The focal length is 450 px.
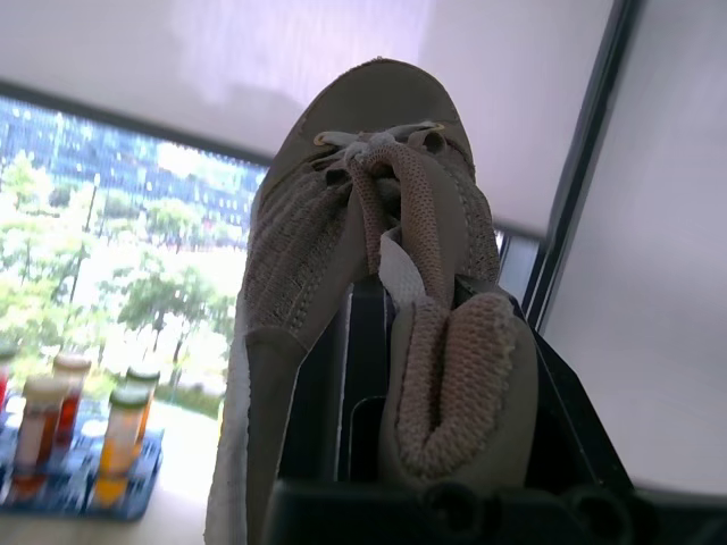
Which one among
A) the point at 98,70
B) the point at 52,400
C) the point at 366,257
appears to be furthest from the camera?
the point at 98,70

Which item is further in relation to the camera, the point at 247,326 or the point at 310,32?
the point at 310,32

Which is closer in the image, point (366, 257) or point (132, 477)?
point (366, 257)

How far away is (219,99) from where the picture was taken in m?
0.74

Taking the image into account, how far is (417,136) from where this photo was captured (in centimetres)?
12.2

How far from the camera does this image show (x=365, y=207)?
99 millimetres

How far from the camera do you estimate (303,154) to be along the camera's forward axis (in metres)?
0.14

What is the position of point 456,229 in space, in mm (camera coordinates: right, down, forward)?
(19, -8, 92)

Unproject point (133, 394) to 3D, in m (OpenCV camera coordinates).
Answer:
(-0.252, 0.136, 0.475)

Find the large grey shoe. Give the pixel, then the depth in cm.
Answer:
(340, 260), 10.5 cm

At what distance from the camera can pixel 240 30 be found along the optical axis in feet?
2.40

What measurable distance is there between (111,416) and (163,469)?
121 mm

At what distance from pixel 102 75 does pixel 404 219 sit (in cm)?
79.4

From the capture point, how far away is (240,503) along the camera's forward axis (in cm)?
8.3

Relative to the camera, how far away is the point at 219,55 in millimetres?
730

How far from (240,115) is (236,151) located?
6.1cm

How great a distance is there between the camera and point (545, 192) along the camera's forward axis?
929mm
